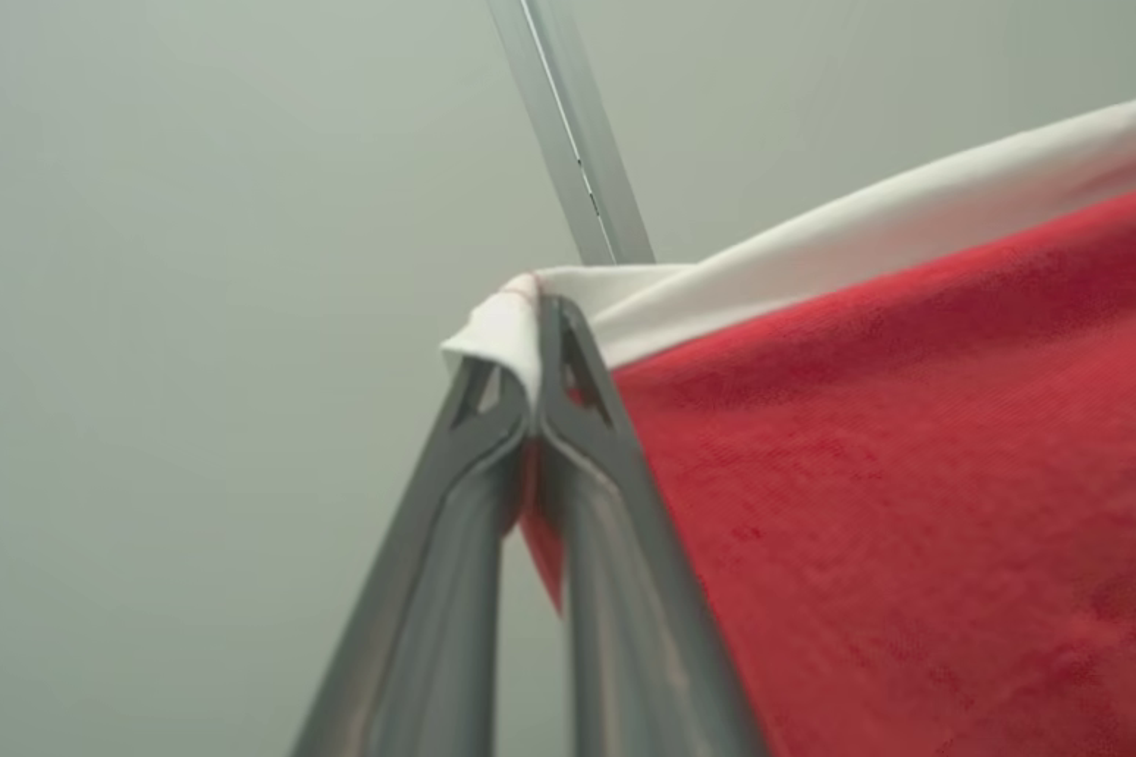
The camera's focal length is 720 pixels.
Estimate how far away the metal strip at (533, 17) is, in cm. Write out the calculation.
True size ~ 6.5 cm
Edges: (497, 30), (565, 6)
Size in pixels = sqrt((565 - 497)**2 + (30 - 6)**2) = 72 px
Distance from the camera = focal length * true size / size in pixels = 720 * 6.5 / 72 = 65.0 cm
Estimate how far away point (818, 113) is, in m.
0.717
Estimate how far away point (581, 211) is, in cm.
65.5
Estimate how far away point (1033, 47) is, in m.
0.776
